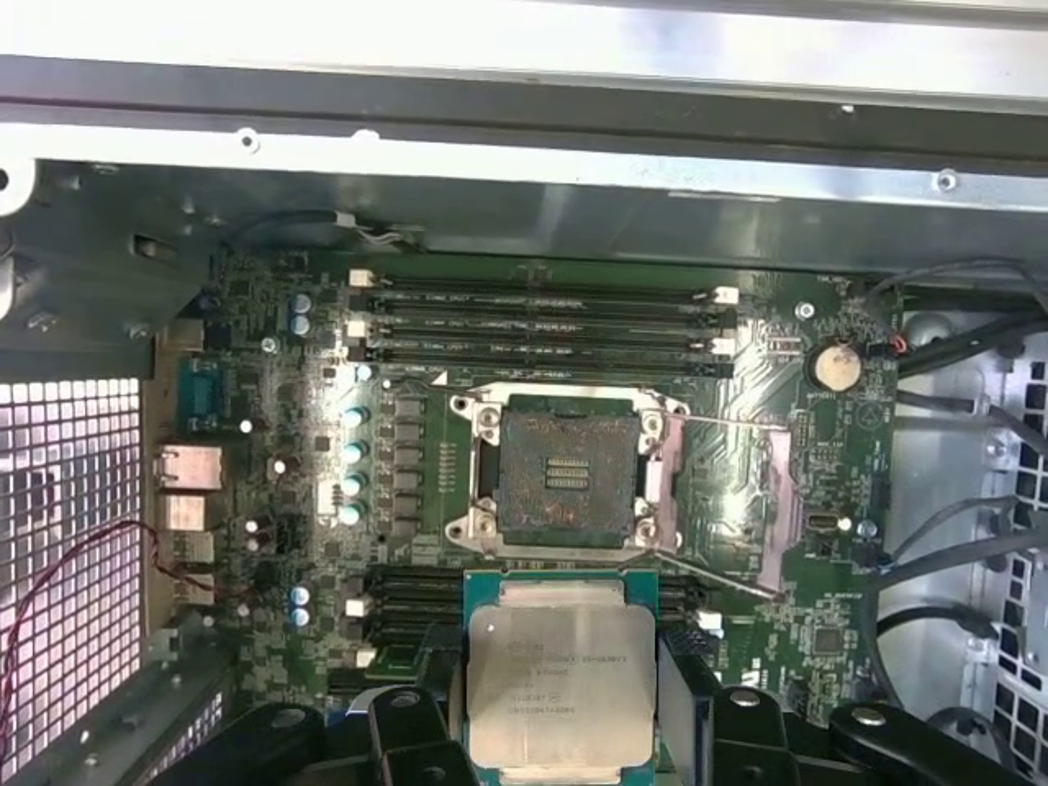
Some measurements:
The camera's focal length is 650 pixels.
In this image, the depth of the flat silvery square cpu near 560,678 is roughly fourteen centimetres.
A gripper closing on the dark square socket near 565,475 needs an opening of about six centimetres.
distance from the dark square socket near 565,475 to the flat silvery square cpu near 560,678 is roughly fourteen centimetres
